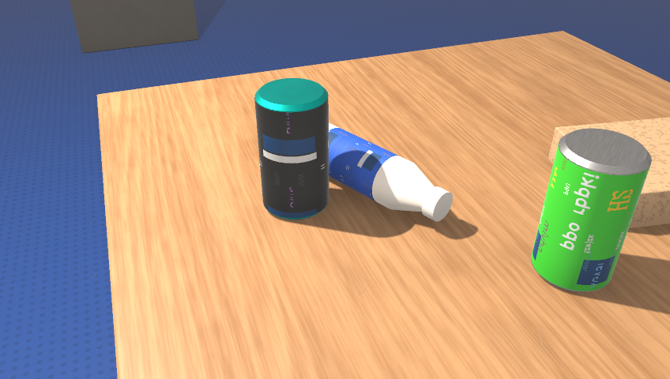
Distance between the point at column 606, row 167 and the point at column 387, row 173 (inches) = 7.8
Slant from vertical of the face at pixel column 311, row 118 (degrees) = 0
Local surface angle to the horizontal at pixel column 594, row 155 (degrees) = 0
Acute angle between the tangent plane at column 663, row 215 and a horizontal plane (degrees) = 90
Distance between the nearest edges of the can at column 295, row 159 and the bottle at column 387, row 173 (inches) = 0.4
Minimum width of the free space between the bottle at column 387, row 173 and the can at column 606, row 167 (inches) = 3.2
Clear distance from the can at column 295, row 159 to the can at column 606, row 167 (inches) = 7.7
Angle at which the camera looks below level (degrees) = 34
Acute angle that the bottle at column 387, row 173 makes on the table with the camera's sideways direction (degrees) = 45
